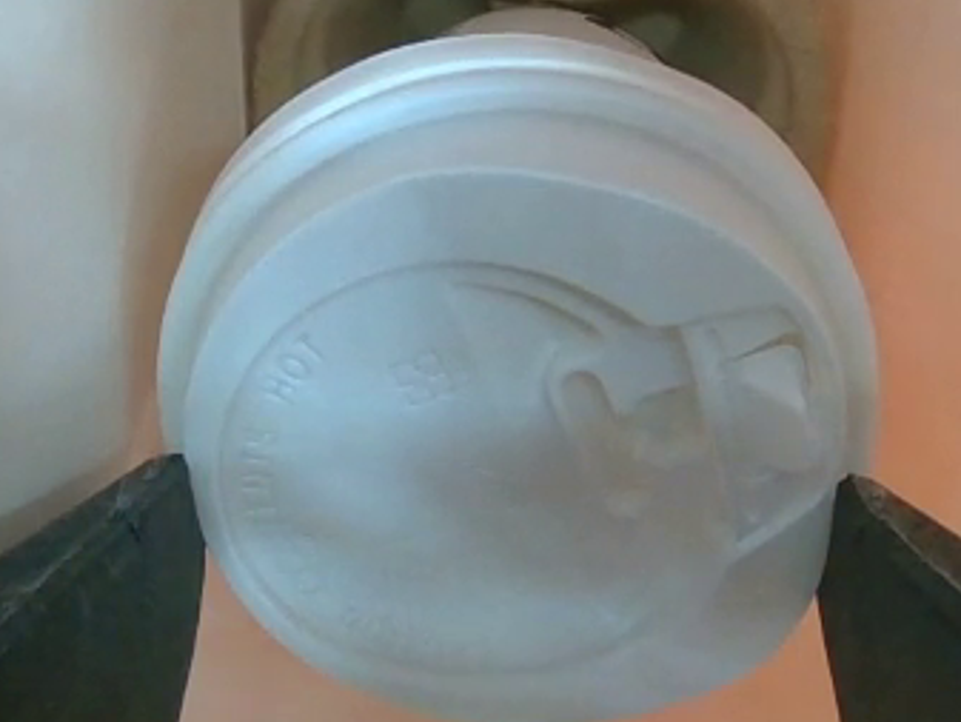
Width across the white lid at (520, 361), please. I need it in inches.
3.0 inches
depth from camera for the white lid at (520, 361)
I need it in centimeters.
13.2 centimeters
